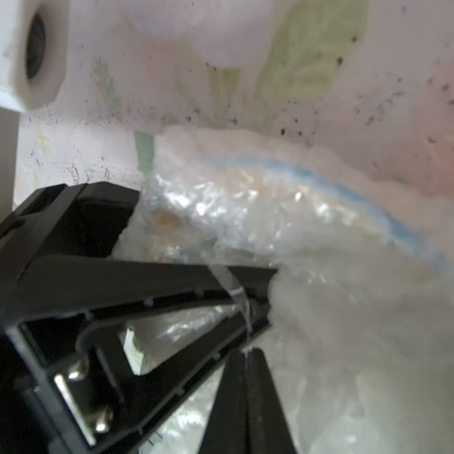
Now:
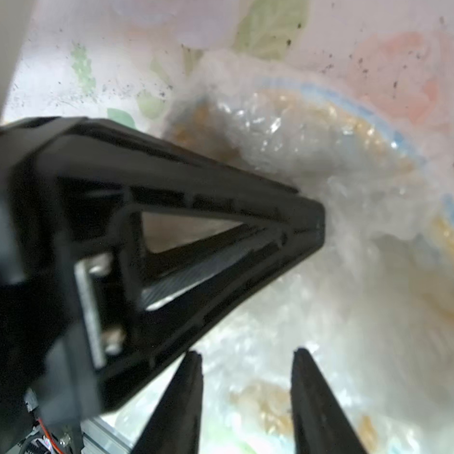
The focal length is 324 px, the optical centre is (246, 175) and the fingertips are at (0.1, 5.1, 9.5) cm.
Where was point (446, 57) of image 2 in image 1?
out of view
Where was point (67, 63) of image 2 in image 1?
[91, 81]
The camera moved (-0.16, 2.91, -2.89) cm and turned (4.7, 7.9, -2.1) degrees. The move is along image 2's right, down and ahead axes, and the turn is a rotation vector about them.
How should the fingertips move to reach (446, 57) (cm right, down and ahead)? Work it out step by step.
Match in image 1: out of view, so can't triangulate
Depth ≈ 11.5 cm
Right of the camera ≈ 7.1 cm
Down from the camera ≈ -3.9 cm
Offset = (right, down, depth) - fingertips = (7.1, -3.9, 11.5) - (0.1, 5.1, 9.5) = (7.0, -9.0, 2.0) cm
Would closing now pinch that exact spot? no
